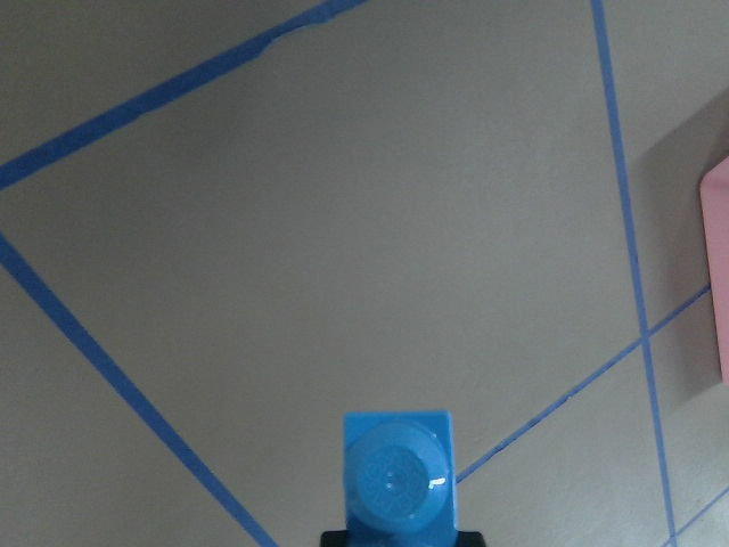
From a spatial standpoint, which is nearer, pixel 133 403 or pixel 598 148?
pixel 133 403

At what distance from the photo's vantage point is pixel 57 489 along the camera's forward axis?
0.322 metres

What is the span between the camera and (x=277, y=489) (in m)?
0.394

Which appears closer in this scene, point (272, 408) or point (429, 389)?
point (272, 408)

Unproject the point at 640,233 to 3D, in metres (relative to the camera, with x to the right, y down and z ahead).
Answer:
(0.246, -0.039, 0.473)

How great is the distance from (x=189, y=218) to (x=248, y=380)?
11.7 centimetres

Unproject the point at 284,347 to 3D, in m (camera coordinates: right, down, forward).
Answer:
(-0.054, 0.047, 0.354)

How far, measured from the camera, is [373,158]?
335 mm

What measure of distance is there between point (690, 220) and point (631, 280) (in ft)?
0.270

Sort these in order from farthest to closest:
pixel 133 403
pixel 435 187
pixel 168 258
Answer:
pixel 435 187
pixel 133 403
pixel 168 258

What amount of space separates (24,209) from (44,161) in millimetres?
27

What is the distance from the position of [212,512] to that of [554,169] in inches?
13.99

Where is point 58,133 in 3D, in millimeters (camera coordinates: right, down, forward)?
(-151, -70, 260)

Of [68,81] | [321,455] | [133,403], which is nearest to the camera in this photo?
[68,81]

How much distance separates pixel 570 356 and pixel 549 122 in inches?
8.64

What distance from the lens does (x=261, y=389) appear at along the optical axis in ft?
1.175

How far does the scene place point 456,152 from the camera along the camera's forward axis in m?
0.359

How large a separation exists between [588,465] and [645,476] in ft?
0.399

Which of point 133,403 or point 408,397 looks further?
point 408,397

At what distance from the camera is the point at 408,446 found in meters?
0.140

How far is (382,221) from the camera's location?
354mm

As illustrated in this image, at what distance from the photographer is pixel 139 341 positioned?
1.019 ft

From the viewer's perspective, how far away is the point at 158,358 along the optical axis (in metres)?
0.319
